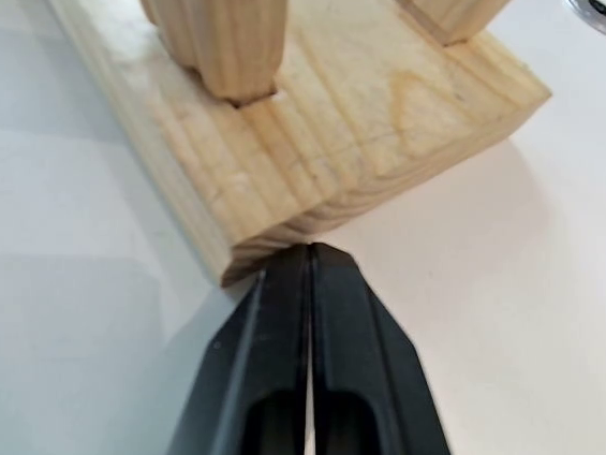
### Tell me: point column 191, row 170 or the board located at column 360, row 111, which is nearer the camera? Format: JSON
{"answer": "point column 191, row 170"}

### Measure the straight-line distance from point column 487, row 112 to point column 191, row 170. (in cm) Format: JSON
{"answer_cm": 9.9}

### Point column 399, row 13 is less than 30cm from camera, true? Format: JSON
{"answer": true}

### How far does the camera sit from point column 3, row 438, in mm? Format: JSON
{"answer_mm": 65}

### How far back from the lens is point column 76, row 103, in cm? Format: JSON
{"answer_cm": 10.4}

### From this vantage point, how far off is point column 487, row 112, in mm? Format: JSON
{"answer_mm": 113}

